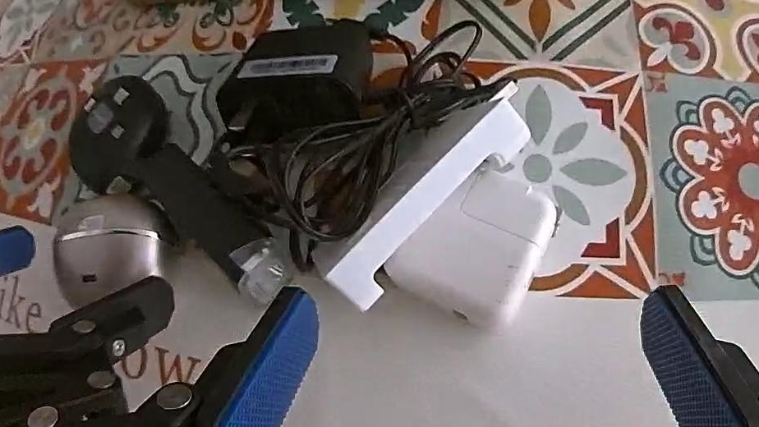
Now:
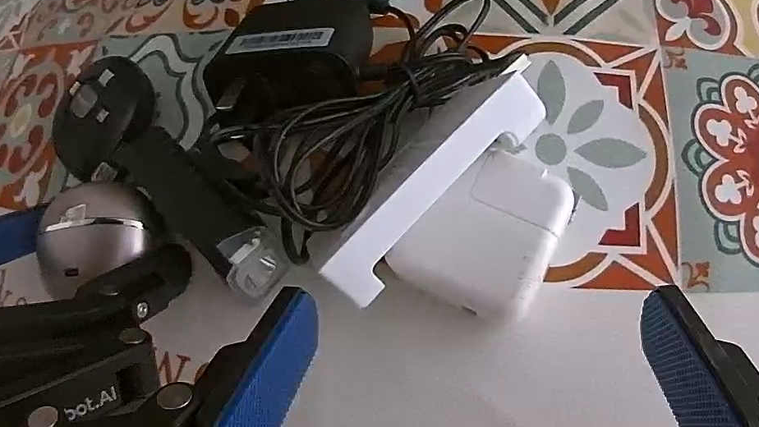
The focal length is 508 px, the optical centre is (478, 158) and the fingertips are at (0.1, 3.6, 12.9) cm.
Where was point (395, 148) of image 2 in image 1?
[394, 166]
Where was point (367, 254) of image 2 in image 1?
[368, 262]
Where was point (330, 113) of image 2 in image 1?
[335, 134]
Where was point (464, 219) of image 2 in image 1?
[456, 232]
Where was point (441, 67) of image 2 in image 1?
[437, 92]
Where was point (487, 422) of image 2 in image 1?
[478, 419]
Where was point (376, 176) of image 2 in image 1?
[377, 192]
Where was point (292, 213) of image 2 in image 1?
[301, 224]
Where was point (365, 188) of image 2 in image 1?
[367, 203]
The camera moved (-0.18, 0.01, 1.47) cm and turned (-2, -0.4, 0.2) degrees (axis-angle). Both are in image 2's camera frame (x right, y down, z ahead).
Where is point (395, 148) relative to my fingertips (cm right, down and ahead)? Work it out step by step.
In image 1: (394, 166)
Lens distortion: small
Without the rotation = (394, 166) rotated by (2, 0.4, -0.2) degrees = (398, 149)
Parallax in x = 398 - 395 = 3 px, too small to triangulate
Depth by eye ≈ 15.3 cm
Right of the camera = (x - centre x) × depth / focal length = (395 - 478) × 15.3 / 508 = -2.5 cm
Down from the camera = (y - centre y) × depth / focal length = (148 - 158) × 15.3 / 508 = -0.3 cm
From the fingertips = (right, down, depth) - fingertips = (-2.5, -0.3, 15.3) - (0.1, 3.6, 12.9) = (-2.6, -3.9, 2.4) cm
Between the fingers? no
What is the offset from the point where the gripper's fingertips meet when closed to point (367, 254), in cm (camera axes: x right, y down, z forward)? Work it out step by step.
In image 1: (368, 262)
Lens distortion: too large to triangulate
Depth by eye ≈ 12.0 cm
Right of the camera = (x - centre x) × depth / focal length = (367 - 478) × 12.0 / 508 = -2.6 cm
Down from the camera = (y - centre y) × depth / focal length = (254 - 158) × 12.0 / 508 = 2.3 cm
From the fingertips = (right, down, depth) - fingertips = (-2.6, 2.3, 12.0) - (0.1, 3.6, 12.9) = (-2.7, -1.3, -0.9) cm
Between the fingers? maybe
